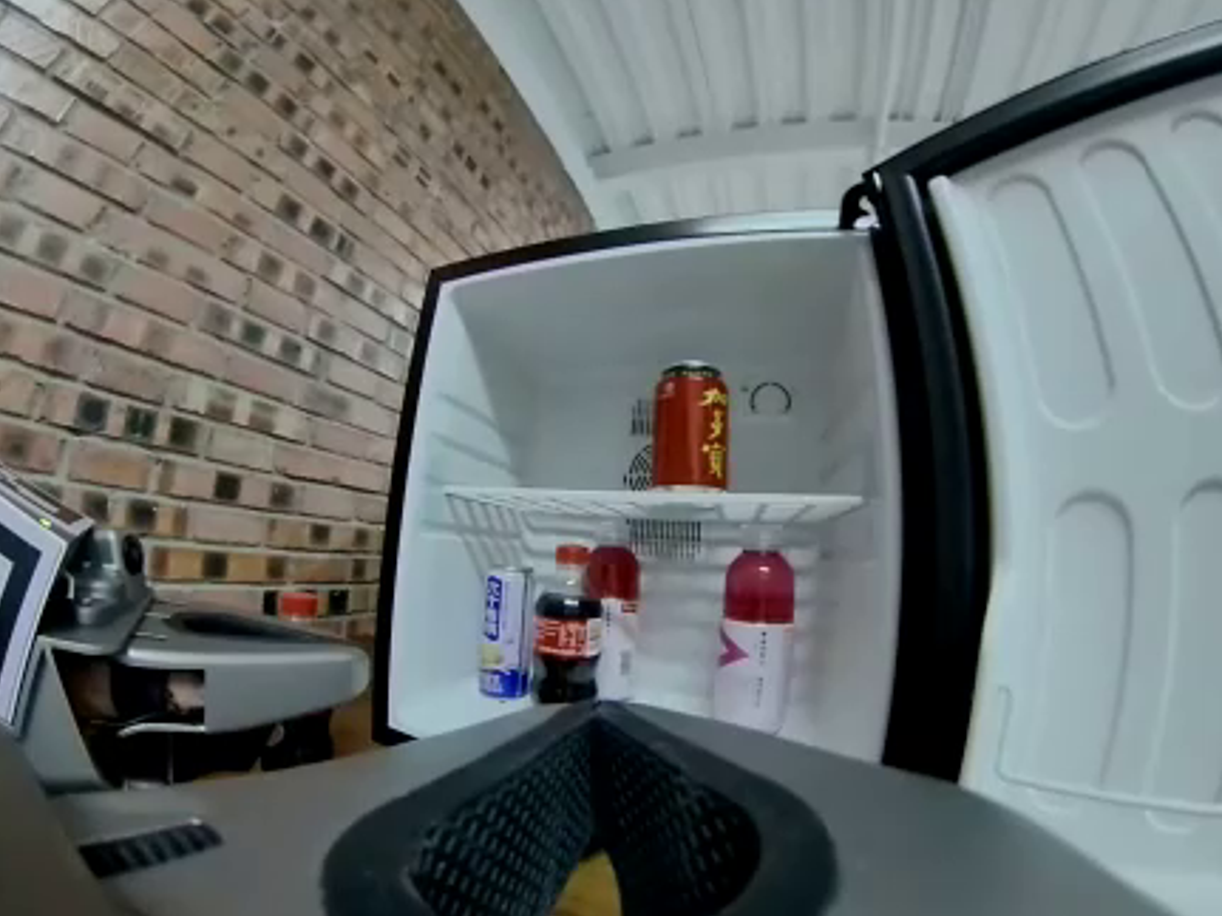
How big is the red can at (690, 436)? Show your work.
Actual size: about 10.6 cm
Endpoints: (690, 361), (690, 486)
Size in pixels = 486 - 361 = 125 px
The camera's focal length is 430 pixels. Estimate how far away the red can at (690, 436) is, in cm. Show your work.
Distance from the camera = focal length * actual size / size in pixels = 430 * 10.6 / 125 = 36.5 cm
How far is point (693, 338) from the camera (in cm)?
43.2
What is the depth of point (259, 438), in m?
0.572
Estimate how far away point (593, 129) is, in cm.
155.3
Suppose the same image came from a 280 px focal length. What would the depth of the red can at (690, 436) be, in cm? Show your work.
Distance from the camera = focal length * actual size / size in pixels = 280 * 10.6 / 125 = 23.7 cm
